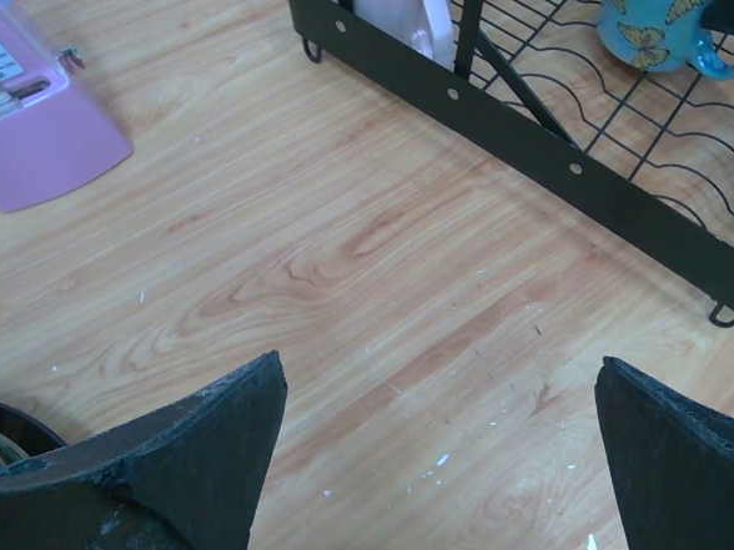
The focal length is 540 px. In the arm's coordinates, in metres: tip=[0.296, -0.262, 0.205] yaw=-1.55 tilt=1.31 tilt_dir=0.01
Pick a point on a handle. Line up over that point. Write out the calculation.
Handle: pixel (705, 61)
Going straight down, the gripper lands at: (421, 462)
Offset right in the picture ≈ 0.201 m
Offset up in the picture ≈ 0.281 m
Picture right, in the arm's axes = (cos(yaw), sin(yaw)) = (cos(-1.55), sin(-1.55)) = (0.021, -1.000)
Picture up, in the arm's axes = (-sin(yaw), cos(yaw)) = (1.000, 0.021)
Move = offset right · picture right + offset up · picture up = 0.201 · (0.021, -1.000) + 0.281 · (1.000, 0.021) = (0.285, -0.195) m
New position = tip + move = (0.296, -0.262) + (0.285, -0.195) = (0.581, -0.457) m
Distance to move = √(0.285² + (-0.195)²) = 0.345 m
Already lined up (within 0.02 m)? 0.345 ≥ 0.02, so no
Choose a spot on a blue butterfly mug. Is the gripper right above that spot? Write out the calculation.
Blue butterfly mug: pixel (654, 36)
Going straight down, the gripper lands at: (421, 462)
Offset right in the picture ≈ 0.161 m
Offset up in the picture ≈ 0.294 m
Picture right, in the arm's axes = (cos(yaw), sin(yaw)) = (cos(-1.55), sin(-1.55)) = (0.021, -1.000)
Picture up, in the arm's axes = (-sin(yaw), cos(yaw)) = (1.000, 0.021)
Move = offset right · picture right + offset up · picture up = 0.161 · (0.021, -1.000) + 0.294 · (1.000, 0.021) = (0.297, -0.155) m
New position = tip + move = (0.296, -0.262) + (0.297, -0.155) = (0.593, -0.417) m
Distance to move = √(0.297² + (-0.155)²) = 0.335 m
Lined up (within 0.02 m)? 0.335 ≥ 0.02, so no
